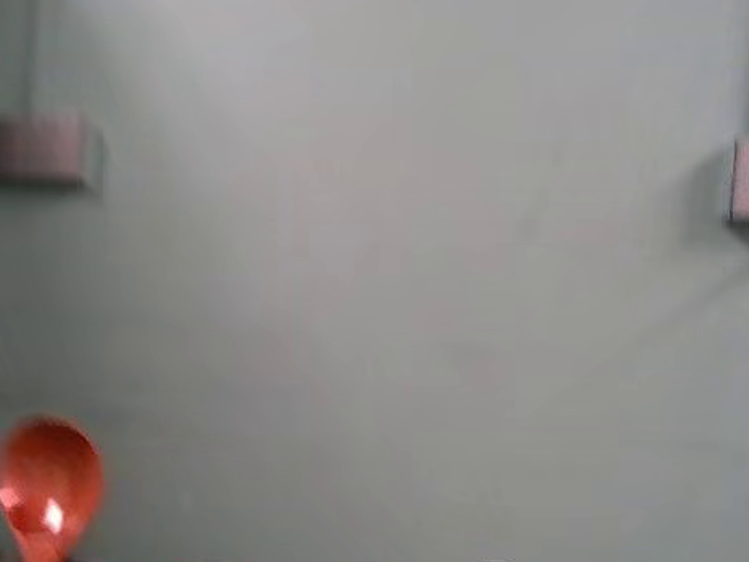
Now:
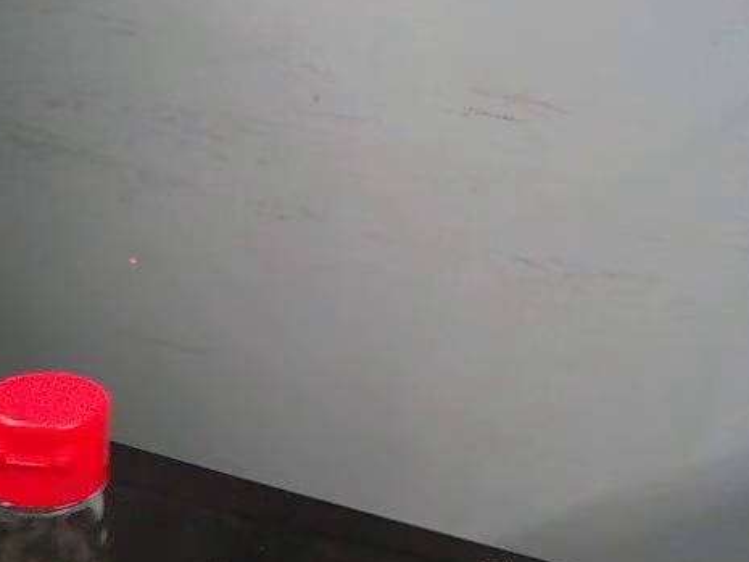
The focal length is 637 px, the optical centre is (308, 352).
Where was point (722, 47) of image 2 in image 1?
[609, 306]
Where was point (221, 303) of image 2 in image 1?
[261, 530]
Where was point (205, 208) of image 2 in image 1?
[244, 454]
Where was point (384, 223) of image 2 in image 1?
[386, 453]
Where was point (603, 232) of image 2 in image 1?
[558, 443]
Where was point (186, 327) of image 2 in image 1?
[233, 554]
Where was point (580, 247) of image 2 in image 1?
[544, 456]
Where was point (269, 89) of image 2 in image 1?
[288, 362]
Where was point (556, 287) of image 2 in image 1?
[532, 491]
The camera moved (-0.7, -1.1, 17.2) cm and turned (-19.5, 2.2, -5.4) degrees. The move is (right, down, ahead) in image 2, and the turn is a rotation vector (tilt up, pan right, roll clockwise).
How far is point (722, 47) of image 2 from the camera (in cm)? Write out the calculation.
Match in image 1: (609, 306)
Lens distortion: small
With the camera's turn undone = (609, 306) rotated by (19.5, -2.2, 5.4) degrees = (616, 107)
Disparity in x = 616 − 722 = -106 px
Pixels from centre = 616 − 308 = 308 px
Depth = (focal length × move right − pixels from centre × move ahead) / disparity = (637 × (-0.7) − 308 × 17.2) / (-106) = (-445.9 − 5297.6) / (-106) = -5743.5 / (-106) = 54.2 cm
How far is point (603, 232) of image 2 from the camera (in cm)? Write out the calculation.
Match in image 1: (558, 443)
Lens distortion: small
With the camera's turn undone = (558, 443) rotated by (19.5, -2.2, 5.4) degrees = (532, 247)
Disparity in x = 532 − 603 = -71 px
Pixels from centre = 532 − 308 = 224 px
Depth = (focal length × move right − pixels from centre × move ahead) / disparity = (637 × (-0.7) − 224 × 17.2) / (-71) = (-445.9 − 3852.8) / (-71) = -4298.7 / (-71) = 60.5 cm
